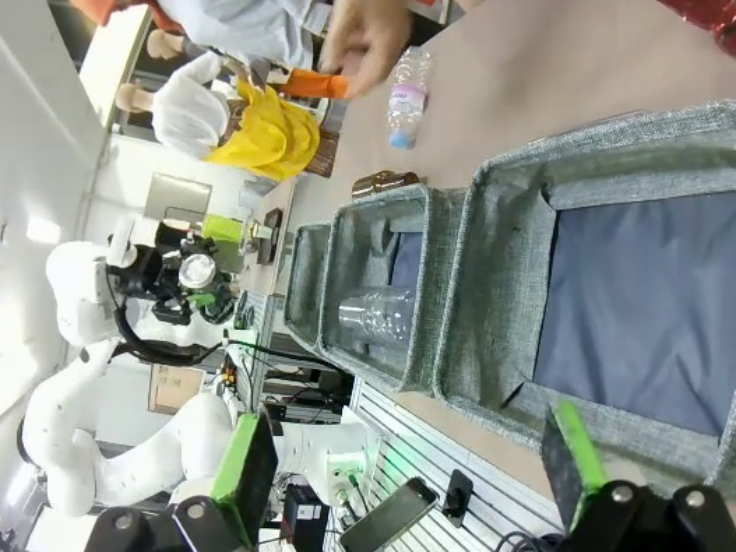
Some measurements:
| distance camera to the Can basket at pixel (x=617, y=130) (centimeters) | 29.2 |
| point (x=271, y=277) distance from lens (centimeters) | 240.1 |
| range point (x=259, y=267) to the Can basket at pixel (x=617, y=130) (centimeters) | 249.3 |
| measured distance point (x=644, y=281) to point (x=590, y=319) (centimeters) | 6.0 |
